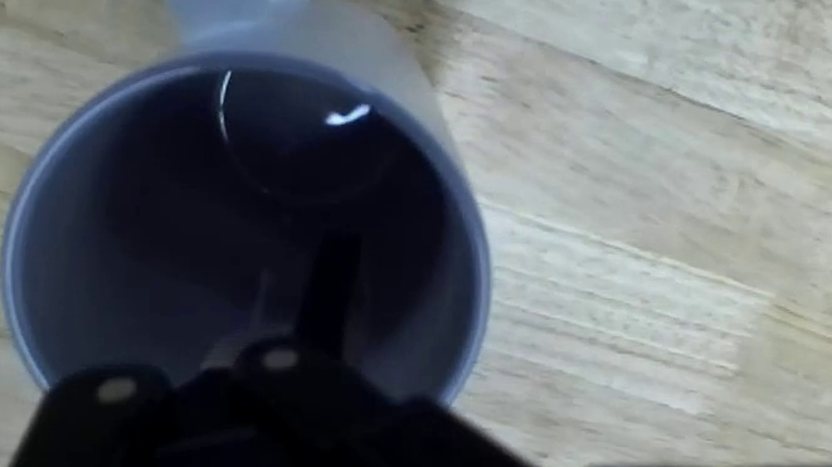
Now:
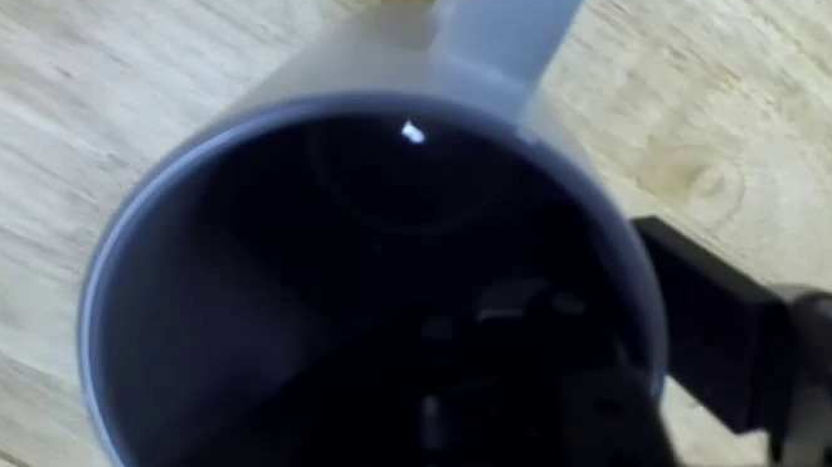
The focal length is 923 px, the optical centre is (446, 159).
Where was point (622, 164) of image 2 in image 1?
out of view
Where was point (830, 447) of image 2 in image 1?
on the gripper
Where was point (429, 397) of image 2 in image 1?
on the gripper
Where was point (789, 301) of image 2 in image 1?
on the gripper
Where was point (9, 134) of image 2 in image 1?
out of view
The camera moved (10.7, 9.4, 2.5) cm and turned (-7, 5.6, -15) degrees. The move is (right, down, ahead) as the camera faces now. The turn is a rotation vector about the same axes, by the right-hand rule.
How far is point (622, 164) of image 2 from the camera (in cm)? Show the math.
Same point in image 1: out of view, so can't triangulate
Depth by eye: about 33.4 cm
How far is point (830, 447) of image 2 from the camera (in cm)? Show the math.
Same point in image 1: it moves with the camera, so can't triangulate
Depth by eye: about 9.6 cm
